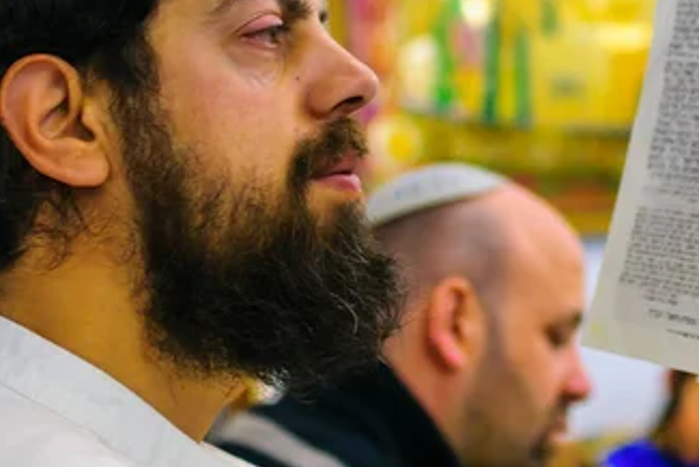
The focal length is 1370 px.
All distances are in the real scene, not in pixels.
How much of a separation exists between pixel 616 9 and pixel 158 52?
243cm

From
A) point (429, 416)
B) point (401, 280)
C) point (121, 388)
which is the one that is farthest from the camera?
point (429, 416)

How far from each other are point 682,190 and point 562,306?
0.97 m

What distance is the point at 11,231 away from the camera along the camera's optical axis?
39.6 inches

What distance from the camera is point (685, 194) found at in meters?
0.92

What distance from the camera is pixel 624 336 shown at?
0.94 m

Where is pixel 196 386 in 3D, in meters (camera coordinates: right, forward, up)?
(-0.11, 0.98, -0.11)

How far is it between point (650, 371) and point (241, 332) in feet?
7.95

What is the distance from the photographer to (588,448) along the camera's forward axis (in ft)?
9.87

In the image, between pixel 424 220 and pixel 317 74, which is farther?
pixel 424 220

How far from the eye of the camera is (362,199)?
103cm

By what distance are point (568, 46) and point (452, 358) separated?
5.25 ft

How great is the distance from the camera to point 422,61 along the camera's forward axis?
3198 millimetres

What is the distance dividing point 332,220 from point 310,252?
30 millimetres

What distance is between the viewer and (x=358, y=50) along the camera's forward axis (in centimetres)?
319

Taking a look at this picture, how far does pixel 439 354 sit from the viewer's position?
1795 mm

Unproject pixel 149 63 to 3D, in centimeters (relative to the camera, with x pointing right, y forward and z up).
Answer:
(-14, 99, 12)

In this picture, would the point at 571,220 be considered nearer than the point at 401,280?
No

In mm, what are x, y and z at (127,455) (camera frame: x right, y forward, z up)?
(-138, 881, -138)

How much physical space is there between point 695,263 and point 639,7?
8.14 feet

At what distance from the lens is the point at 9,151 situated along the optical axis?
40.0 inches

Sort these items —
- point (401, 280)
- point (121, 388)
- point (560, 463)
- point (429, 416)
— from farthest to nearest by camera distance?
point (560, 463) → point (429, 416) → point (401, 280) → point (121, 388)

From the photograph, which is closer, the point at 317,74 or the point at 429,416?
the point at 317,74
